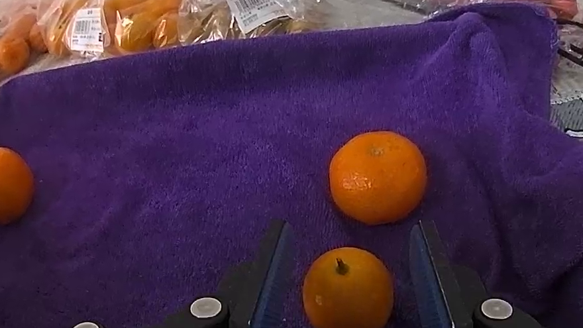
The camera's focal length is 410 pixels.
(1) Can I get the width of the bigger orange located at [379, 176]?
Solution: That'd be about 4.0 centimetres.
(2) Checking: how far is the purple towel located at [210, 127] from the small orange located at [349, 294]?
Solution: Close to 13.7 centimetres.
